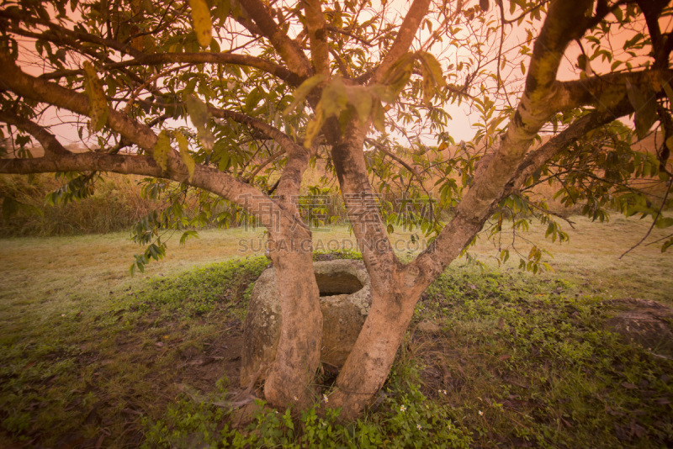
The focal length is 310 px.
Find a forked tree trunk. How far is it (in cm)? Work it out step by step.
Position in the image: (294, 320)
Endpoints: (294, 403), (298, 226)
Apparent size = sqrt((298 - 294)^2 + (403 - 226)^2) = 177 px
True size ≈ 133.2 cm
Depth = focal length * true size / apparent size = 310 * 133.2 / 177 = 233.3 cm
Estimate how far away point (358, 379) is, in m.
2.346
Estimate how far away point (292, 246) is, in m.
2.225
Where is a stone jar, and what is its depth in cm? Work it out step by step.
Position in the image: (333, 308)
Endpoints: (244, 346), (368, 284)
Apparent size = sqrt((368 - 244)^2 + (346 - 284)^2) = 139 px
True size ≈ 131.4 cm
Depth = focal length * true size / apparent size = 310 * 131.4 / 139 = 293.1 cm
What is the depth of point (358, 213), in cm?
233.8
